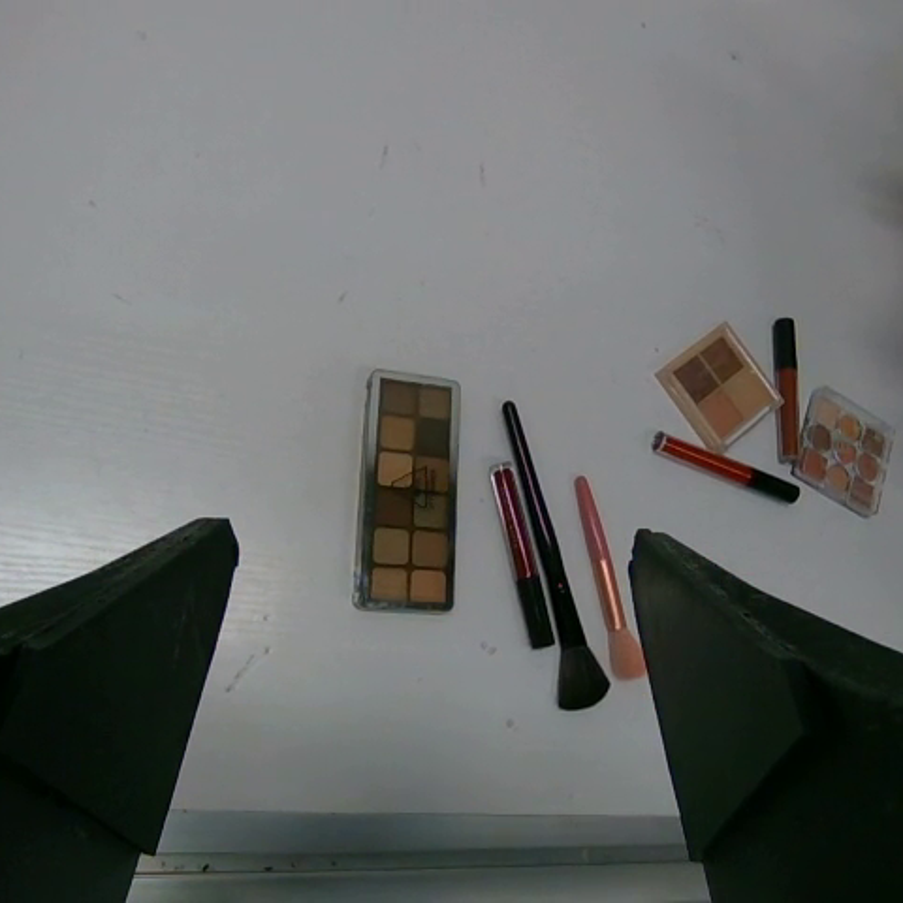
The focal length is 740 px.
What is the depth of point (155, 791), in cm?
11.2
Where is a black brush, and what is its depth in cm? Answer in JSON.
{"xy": [584, 685], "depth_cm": 40.1}
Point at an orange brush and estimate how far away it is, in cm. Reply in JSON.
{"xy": [627, 668], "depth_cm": 41.4}
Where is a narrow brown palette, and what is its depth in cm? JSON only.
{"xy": [409, 461], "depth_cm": 40.2}
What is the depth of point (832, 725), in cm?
7.3
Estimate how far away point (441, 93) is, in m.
0.48
